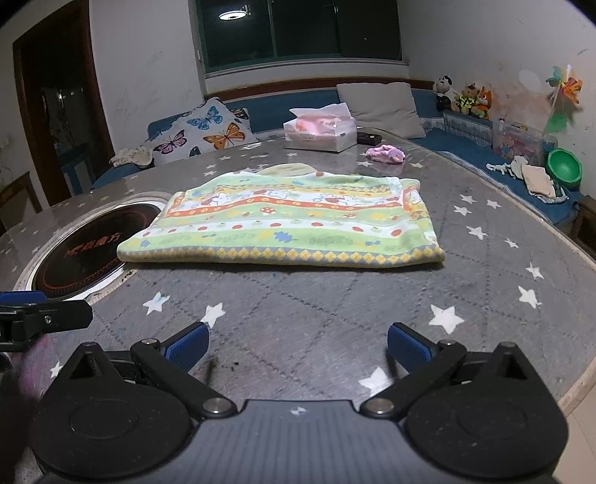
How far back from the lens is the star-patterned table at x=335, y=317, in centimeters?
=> 18.2
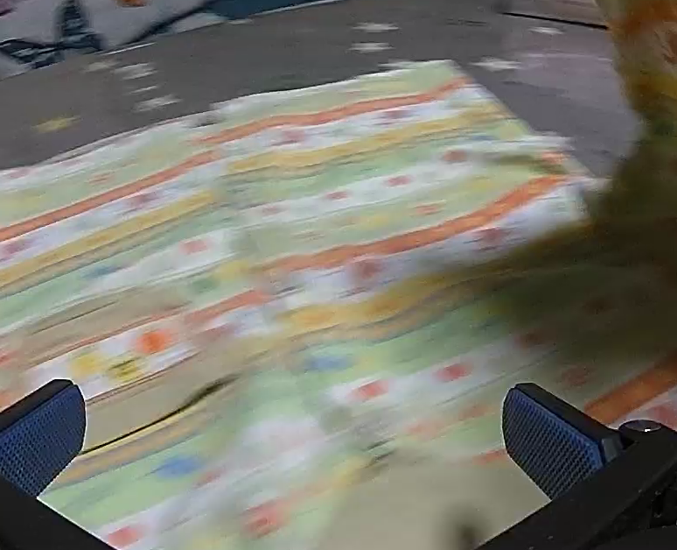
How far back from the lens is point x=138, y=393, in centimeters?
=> 22.9
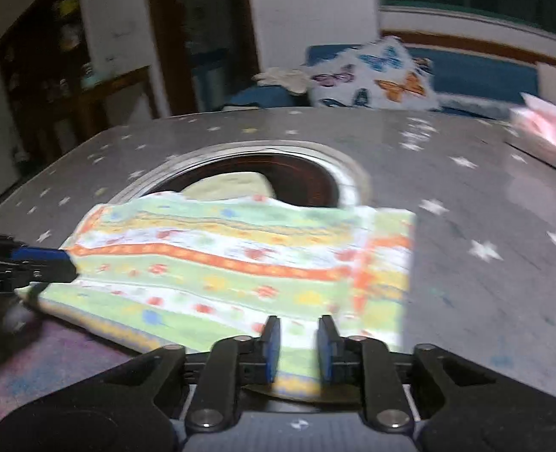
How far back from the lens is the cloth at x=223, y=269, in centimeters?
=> 21.2
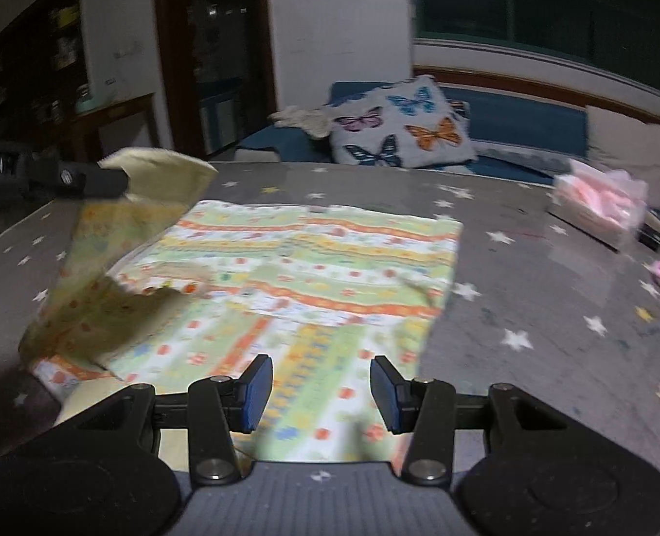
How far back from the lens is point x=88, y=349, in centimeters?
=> 24.0
